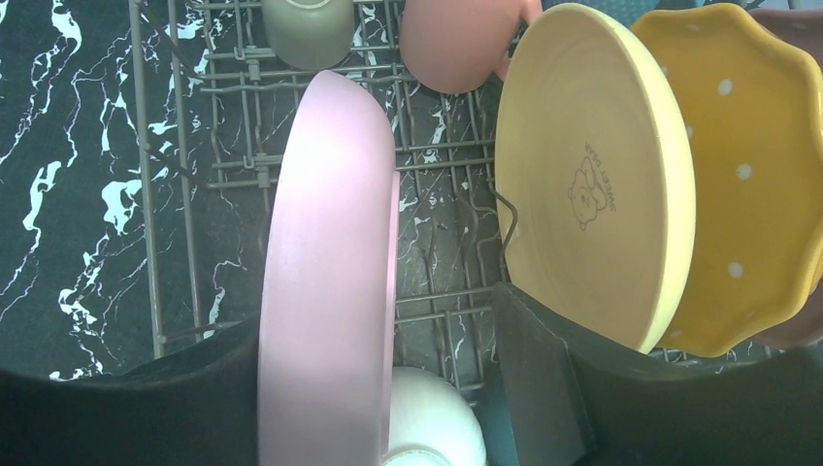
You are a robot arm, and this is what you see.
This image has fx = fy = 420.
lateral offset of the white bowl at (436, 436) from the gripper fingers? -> 2.2 cm right
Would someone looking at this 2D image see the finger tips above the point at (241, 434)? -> yes
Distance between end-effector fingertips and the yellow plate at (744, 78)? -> ~19.6 cm
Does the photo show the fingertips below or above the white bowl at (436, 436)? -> above
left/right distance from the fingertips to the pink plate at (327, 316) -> 1.1 cm left
